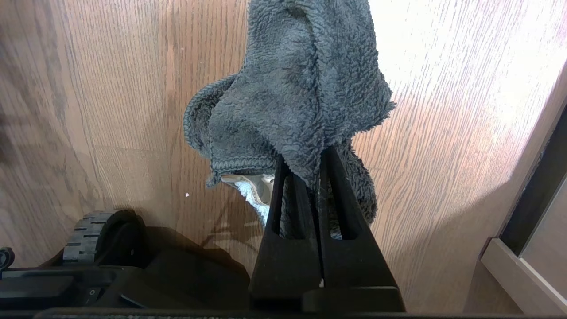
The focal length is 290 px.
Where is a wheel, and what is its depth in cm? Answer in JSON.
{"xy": [95, 227], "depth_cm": 45.6}
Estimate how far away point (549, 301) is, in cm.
41.2
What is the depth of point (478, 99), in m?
0.43
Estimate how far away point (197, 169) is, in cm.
50.0
